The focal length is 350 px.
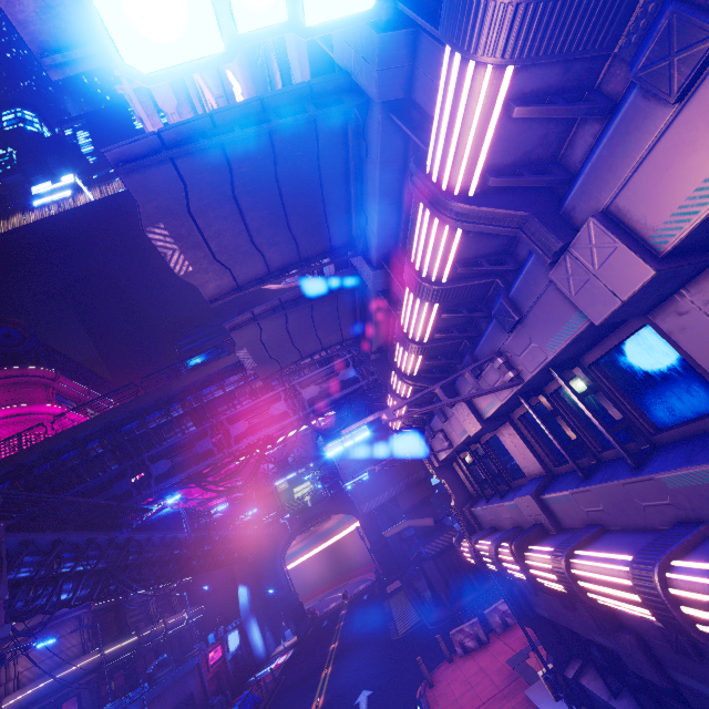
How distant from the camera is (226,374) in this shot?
23.0 metres

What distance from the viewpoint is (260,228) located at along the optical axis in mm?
7750

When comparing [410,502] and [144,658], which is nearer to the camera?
[410,502]

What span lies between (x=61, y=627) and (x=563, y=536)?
129 feet

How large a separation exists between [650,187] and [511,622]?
19.2 metres

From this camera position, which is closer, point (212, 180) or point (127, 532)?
point (212, 180)

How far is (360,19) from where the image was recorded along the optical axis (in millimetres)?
986

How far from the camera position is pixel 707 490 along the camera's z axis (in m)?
3.56

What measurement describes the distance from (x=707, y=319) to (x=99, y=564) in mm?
23836

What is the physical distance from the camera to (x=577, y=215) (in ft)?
11.5

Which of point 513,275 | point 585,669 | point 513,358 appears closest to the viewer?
point 513,275

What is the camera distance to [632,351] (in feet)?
14.6

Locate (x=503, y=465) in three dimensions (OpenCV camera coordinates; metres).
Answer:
(3.87, 2.89, 9.20)

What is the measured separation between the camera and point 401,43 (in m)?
5.00

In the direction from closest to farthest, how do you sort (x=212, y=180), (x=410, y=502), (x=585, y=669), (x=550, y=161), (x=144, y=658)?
1. (x=550, y=161)
2. (x=212, y=180)
3. (x=585, y=669)
4. (x=410, y=502)
5. (x=144, y=658)

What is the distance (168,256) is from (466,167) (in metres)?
6.03

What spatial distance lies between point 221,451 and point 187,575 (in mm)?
14498

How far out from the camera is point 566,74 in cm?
288

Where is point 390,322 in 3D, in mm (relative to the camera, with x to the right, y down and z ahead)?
(1216, -1067, 11977)

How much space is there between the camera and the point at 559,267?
12.5 ft

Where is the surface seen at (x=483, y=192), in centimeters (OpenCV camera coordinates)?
(139, -175, 383)

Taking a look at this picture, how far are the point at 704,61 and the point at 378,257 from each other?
23.2 ft

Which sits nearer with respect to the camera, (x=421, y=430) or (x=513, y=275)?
(x=513, y=275)
